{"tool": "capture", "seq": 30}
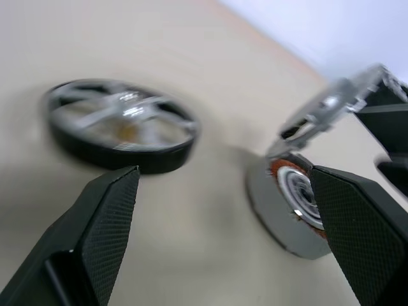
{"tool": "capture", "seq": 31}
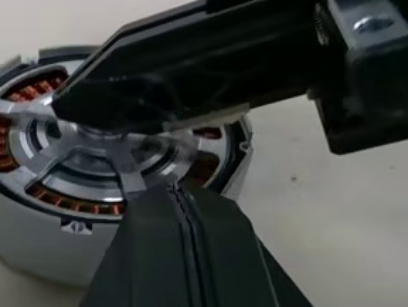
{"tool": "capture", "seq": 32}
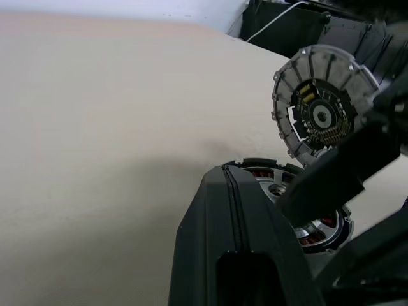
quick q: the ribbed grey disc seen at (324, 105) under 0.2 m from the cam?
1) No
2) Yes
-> 2) Yes
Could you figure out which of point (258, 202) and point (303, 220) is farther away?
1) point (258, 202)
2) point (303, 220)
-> 2) point (303, 220)
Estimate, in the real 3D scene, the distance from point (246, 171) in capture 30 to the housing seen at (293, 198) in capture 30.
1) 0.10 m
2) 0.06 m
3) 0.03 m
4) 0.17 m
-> 2) 0.06 m
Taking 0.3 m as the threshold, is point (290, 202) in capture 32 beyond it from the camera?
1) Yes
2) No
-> 2) No
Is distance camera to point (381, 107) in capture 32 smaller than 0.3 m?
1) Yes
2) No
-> 1) Yes
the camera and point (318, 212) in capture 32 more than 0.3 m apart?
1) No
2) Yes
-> 1) No
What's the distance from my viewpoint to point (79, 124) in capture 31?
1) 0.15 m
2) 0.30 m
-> 1) 0.15 m
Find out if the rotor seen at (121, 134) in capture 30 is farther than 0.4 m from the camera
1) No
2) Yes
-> 1) No
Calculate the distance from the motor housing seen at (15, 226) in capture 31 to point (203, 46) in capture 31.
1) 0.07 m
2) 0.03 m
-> 1) 0.07 m
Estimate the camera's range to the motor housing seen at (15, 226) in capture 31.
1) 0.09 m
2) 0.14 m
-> 2) 0.14 m
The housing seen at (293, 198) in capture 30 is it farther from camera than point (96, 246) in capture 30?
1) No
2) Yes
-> 2) Yes
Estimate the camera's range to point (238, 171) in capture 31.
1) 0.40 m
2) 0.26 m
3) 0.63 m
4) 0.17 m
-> 4) 0.17 m
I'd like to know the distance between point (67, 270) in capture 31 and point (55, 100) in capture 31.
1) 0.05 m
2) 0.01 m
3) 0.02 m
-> 1) 0.05 m
